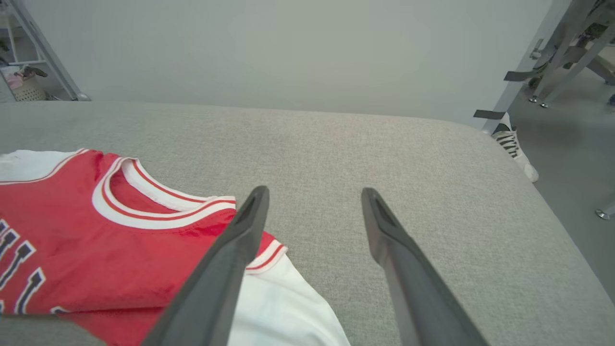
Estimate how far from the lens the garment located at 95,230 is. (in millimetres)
202 mm
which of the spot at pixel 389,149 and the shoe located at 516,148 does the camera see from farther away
the shoe located at 516,148
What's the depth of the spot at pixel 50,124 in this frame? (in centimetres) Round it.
37 cm
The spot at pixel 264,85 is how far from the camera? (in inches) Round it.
23 in
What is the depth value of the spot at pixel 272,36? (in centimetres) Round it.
50 cm
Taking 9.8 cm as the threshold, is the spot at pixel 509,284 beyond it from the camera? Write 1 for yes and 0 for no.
1
